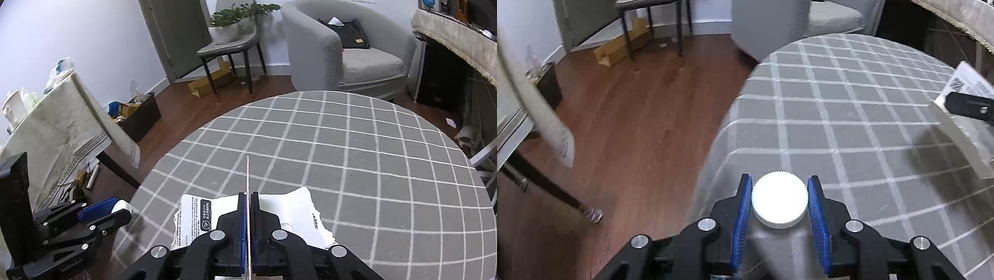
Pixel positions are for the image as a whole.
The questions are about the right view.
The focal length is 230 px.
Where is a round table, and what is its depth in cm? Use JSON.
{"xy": [856, 100], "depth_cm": 23.5}
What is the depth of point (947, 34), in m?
1.23
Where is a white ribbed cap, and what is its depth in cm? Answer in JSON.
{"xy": [780, 206], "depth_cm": 11.0}
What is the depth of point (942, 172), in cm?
17.2
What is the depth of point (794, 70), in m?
0.26
